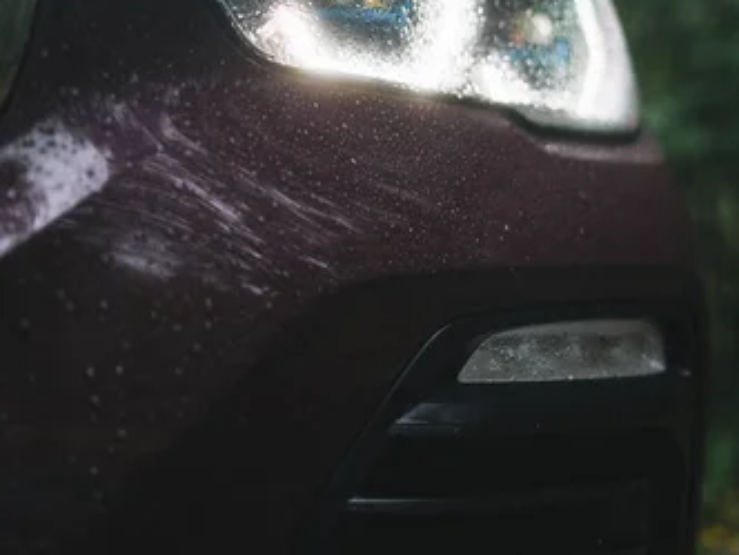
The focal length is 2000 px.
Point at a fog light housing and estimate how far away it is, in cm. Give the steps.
Position in the image: (568, 353)
Endpoints: (466, 362), (664, 344)
Apparent size = sqrt((664 - 466)^2 + (362 - 344)^2) = 199 px
True size: about 19.6 cm
Distance from the camera = focal length * true size / apparent size = 2000 * 19.6 / 199 = 197.0 cm
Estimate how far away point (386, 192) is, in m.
1.848
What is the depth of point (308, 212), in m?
1.787
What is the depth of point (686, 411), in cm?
209.4
